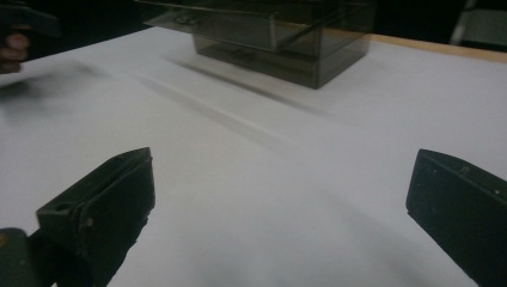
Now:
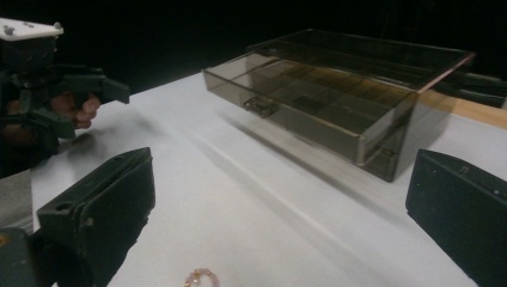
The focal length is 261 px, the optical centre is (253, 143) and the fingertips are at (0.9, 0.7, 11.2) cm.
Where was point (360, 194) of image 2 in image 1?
[290, 99]
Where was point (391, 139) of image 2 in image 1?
[307, 38]
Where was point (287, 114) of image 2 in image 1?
[212, 19]
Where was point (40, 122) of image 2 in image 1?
out of view
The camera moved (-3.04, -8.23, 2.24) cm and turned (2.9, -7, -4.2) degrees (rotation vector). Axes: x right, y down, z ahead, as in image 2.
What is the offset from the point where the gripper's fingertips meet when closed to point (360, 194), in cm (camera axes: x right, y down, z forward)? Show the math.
Match in image 1: (290, 99)
Lens distortion: small
Corrected for the turn = (290, 99) rotated by (-2.9, 7, 4.2) degrees = (326, 116)
Parallax in y = 116 - 194 = -78 px
Pixels from centre = 116 - 143 = -27 px
Depth = (focal length * move down - pixels from centre * move ahead) / parallax = (261 * (-8.23) - (-27) * 2.24) / (-78) = (-2148.03 - (-60.48)) / (-78) = -2087.55 / (-78) = 26.8 cm
Right of the camera = (x - centre x) * depth / focal length = (360 - 253) * 26.8 / 261 = 11.0 cm
Down from the camera = (y - centre y) * depth / focal length = (194 - 143) * 26.8 / 261 = 5.2 cm
Offset = (right, down, depth) - fingertips = (11.0, 5.2, 26.8) - (0.9, 0.7, 11.2) = (10.1, 4.5, 15.6) cm
Between the fingers? no
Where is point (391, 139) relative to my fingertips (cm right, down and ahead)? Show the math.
Match in image 1: (307, 38)
Lens distortion: small
Corrected for the turn = (307, 38) rotated by (-2.9, 7, 4.2) degrees = (347, 55)
Parallax in y = 55 - 139 = -84 px
Pixels from centre = 55 - 143 = -88 px
Depth = (focal length * move down - pixels from centre * move ahead) / parallax = (261 * (-8.23) - (-88) * 2.24) / (-84) = (-2148.03 - (-197.12)) / (-84) = -1950.91 / (-84) = 23.2 cm
Right of the camera = (x - centre x) * depth / focal length = (391 - 253) * 23.2 / 261 = 12.3 cm
Down from the camera = (y - centre y) * depth / focal length = (139 - 143) * 23.2 / 261 = -0.4 cm
Offset = (right, down, depth) - fingertips = (12.3, -0.4, 23.2) - (0.9, 0.7, 11.2) = (11.4, -1.1, 12.0) cm
Between the fingers? no
